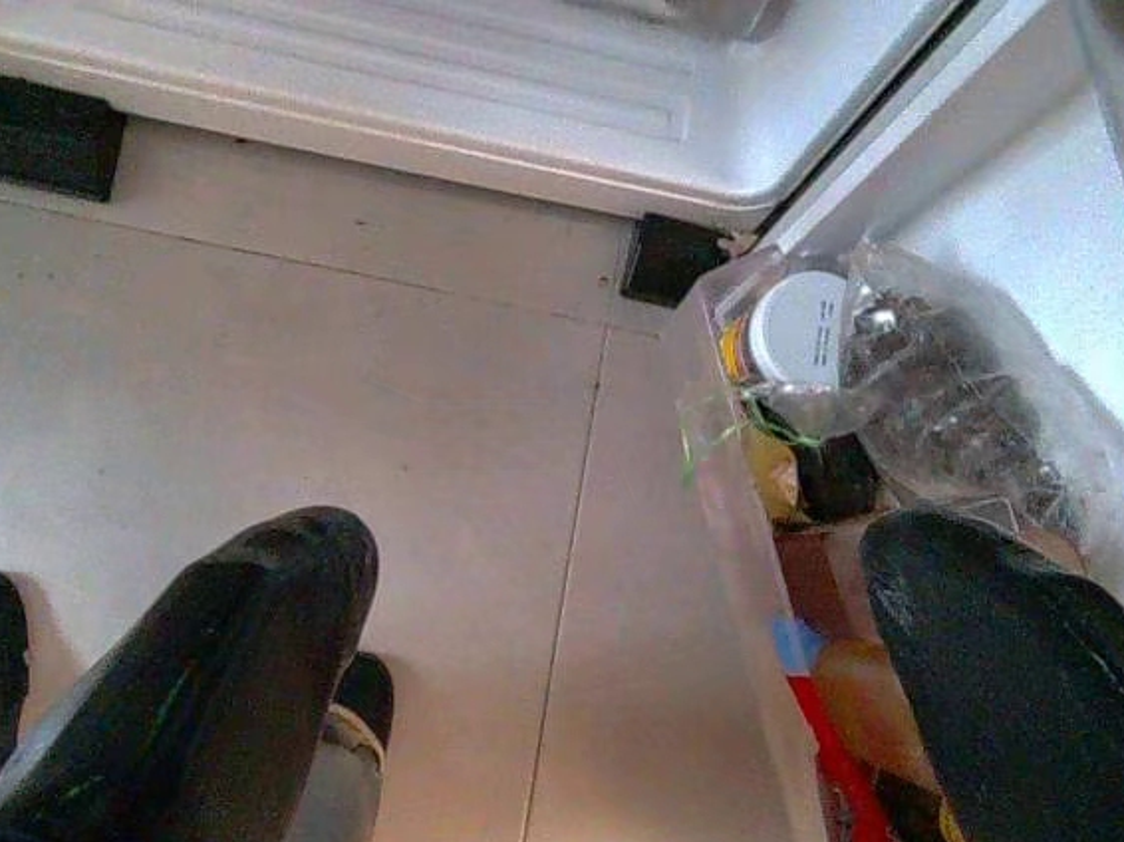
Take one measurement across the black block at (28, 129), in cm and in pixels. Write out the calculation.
True span ≈ 7.2 cm
Opposite edges: (17, 181), (39, 86)
Apparent span = sqrt((39 - 17)^2 + (181 - 86)^2) = 98 px
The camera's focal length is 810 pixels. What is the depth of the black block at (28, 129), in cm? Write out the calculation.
Distance from the camera = focal length * true span / apparent span = 810 * 7.2 / 98 = 59.5 cm
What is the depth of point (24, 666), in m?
0.575
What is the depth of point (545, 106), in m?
0.582
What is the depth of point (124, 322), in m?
0.622
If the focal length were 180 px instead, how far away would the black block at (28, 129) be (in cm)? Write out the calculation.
Distance from the camera = focal length * true span / apparent span = 180 * 7.2 / 98 = 13.2 cm
